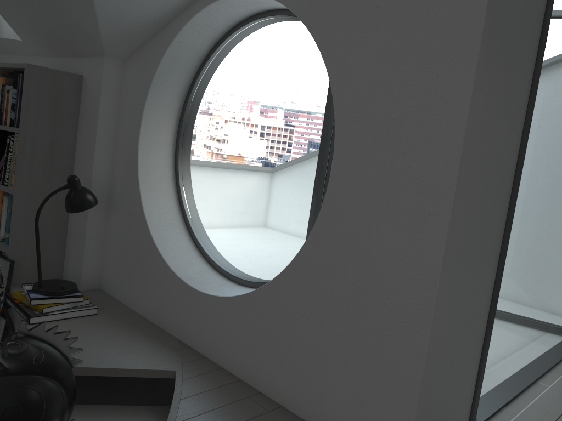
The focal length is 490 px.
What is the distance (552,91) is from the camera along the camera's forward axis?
74.8 feet

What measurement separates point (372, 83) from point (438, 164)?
404mm

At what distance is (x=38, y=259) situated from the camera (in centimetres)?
264

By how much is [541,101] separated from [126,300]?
24633mm

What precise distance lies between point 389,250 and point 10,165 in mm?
2528

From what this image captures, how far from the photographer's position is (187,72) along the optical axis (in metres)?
2.93

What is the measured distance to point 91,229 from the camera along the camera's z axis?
3080mm

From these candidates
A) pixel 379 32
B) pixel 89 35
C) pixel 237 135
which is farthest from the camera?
pixel 237 135

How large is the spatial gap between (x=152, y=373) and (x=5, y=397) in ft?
2.51

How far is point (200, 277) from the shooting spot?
264 cm

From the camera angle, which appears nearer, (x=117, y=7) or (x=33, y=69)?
(x=117, y=7)

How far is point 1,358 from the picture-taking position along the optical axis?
5.10 feet

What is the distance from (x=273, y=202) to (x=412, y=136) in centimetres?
2080

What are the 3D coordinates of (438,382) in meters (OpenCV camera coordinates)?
(0.56, 0.66, 1.73)

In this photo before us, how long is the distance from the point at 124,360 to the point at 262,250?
744 inches

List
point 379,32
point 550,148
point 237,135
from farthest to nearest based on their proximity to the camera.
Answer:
1. point 237,135
2. point 550,148
3. point 379,32

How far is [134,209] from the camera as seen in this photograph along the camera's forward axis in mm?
2918

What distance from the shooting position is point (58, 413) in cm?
159

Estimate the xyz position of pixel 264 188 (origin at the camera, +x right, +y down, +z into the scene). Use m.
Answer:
(-0.74, -0.35, 22.38)

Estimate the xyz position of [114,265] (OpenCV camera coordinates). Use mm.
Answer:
(-1043, 438, 3057)

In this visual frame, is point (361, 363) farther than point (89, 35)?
No

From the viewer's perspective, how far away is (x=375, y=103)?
1775 mm

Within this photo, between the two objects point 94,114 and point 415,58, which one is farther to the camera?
point 94,114
